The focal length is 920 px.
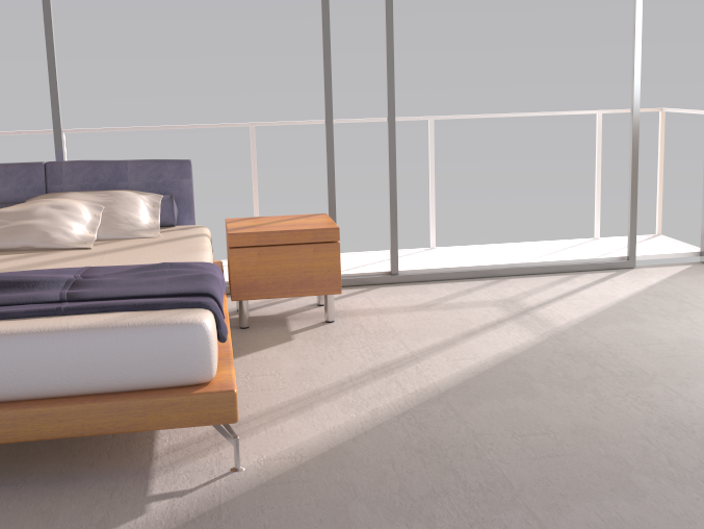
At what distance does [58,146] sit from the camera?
228 inches

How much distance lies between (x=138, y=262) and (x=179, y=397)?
1.20 meters

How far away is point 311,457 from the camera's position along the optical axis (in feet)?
11.5

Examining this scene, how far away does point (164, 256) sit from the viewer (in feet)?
14.7

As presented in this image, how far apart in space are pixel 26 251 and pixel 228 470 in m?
1.97

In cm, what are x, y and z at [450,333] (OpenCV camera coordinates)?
(54, 38, 506)

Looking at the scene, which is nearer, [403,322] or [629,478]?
[629,478]

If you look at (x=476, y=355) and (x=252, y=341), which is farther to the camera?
(x=252, y=341)

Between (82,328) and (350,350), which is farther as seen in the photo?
(350,350)

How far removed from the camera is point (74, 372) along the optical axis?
327cm

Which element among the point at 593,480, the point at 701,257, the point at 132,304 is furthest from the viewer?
the point at 701,257

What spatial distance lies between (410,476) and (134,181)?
289cm

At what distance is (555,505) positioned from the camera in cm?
305

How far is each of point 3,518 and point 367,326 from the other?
2.55 m

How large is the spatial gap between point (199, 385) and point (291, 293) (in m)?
1.87

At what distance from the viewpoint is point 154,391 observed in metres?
3.35

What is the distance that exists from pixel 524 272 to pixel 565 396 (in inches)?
95.7

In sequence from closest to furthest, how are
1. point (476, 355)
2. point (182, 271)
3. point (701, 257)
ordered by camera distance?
point (182, 271) < point (476, 355) < point (701, 257)

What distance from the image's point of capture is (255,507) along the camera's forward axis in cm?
310

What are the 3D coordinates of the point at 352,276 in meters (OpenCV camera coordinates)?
(0.00, 0.08, 6.28)

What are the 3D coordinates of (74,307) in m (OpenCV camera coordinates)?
(-1.03, 0.16, 3.44)

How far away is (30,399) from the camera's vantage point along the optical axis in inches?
130

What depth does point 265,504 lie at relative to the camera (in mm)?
3125
